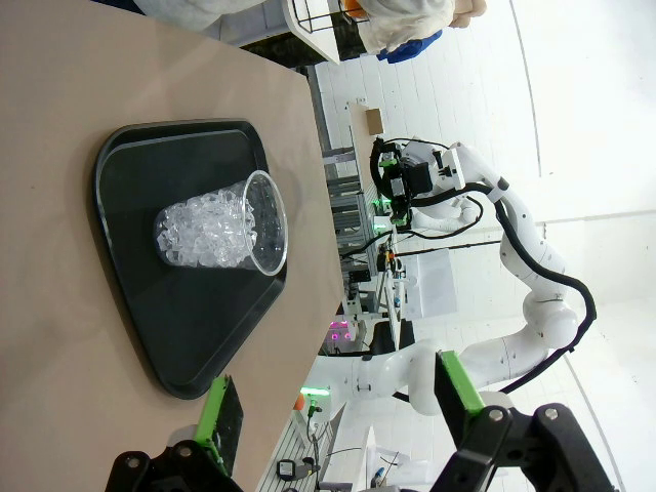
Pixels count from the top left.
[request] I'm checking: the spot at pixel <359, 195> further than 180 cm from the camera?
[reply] Yes
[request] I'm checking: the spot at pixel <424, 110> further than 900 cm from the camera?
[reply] No
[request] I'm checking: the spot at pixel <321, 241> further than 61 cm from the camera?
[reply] Yes
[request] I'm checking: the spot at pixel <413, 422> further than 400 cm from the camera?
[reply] No
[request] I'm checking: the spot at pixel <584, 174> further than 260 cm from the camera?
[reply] Yes
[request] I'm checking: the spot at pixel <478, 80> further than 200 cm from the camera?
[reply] Yes
